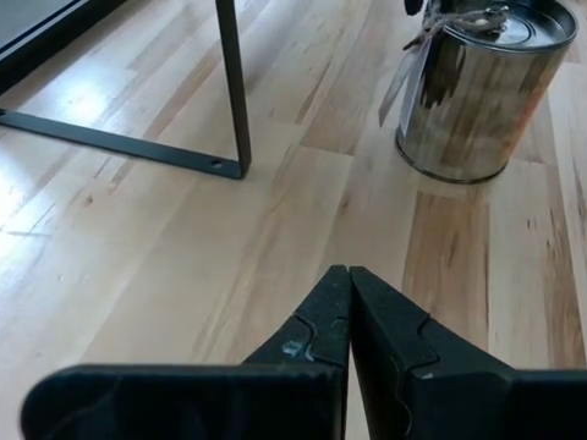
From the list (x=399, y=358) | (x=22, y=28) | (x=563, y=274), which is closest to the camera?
(x=399, y=358)

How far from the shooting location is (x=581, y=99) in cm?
30.2

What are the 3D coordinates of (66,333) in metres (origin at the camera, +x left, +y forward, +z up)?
(0.107, 0.191, -0.054)

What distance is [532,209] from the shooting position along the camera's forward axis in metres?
0.23

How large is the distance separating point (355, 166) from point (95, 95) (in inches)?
8.28

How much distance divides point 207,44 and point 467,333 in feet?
1.05

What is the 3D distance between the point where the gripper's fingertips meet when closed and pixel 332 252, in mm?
108

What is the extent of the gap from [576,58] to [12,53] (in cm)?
47.3

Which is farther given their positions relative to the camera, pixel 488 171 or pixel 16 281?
pixel 488 171

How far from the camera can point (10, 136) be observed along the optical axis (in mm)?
283

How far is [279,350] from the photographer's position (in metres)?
0.06

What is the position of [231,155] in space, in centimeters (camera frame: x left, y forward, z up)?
(4.1, 26.7, 4.3)

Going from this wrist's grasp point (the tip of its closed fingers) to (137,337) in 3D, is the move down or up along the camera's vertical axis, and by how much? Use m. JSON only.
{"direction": "down", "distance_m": 0.035}

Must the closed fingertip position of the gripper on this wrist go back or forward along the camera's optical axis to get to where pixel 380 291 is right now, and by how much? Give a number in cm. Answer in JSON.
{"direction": "back", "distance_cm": 2.1}

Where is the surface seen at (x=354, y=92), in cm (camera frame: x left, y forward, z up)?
(-4.8, 31.2, 10.1)

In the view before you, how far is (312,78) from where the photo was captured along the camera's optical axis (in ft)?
1.06

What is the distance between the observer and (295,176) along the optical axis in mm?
254

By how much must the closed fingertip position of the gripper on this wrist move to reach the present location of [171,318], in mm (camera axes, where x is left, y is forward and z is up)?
(74, 85, -28)

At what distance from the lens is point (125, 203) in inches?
9.52

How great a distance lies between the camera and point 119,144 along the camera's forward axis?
27.5cm

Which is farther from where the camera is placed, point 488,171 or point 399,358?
point 488,171

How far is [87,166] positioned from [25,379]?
0.14 metres

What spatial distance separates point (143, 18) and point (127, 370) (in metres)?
0.43

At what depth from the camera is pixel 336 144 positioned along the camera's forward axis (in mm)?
273

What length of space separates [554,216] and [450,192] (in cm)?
6.2

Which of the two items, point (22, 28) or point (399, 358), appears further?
point (22, 28)

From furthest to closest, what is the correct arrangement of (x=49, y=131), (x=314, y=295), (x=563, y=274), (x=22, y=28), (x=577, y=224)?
(x=22, y=28) > (x=49, y=131) > (x=577, y=224) > (x=563, y=274) > (x=314, y=295)
